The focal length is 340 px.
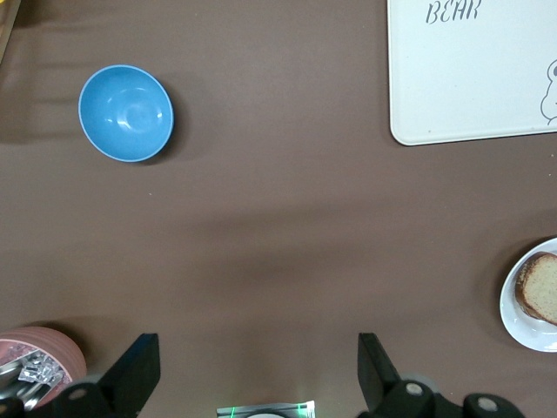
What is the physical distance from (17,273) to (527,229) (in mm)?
898

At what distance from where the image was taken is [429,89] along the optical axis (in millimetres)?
529

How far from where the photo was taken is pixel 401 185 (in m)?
0.563

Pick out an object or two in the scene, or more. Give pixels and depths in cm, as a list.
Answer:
- plate (520, 320): 60.2 cm

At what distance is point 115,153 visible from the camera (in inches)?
19.88

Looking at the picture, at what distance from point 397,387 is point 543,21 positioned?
25.24 inches

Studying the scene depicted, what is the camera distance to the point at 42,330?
1.868 ft

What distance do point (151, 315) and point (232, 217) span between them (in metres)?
0.239

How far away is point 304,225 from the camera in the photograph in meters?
0.576

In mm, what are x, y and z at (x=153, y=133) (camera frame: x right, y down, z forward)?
(-199, -124, 524)

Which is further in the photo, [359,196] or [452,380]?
[452,380]

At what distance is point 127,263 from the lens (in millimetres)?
587

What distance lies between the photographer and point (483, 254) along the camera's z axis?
59.4 centimetres

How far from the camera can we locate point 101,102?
0.493 meters

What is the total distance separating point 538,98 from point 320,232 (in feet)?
1.341

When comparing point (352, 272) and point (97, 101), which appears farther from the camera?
point (352, 272)

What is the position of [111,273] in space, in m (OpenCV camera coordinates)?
(-0.298, 0.106, 0.590)

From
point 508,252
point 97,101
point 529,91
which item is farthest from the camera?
point 508,252
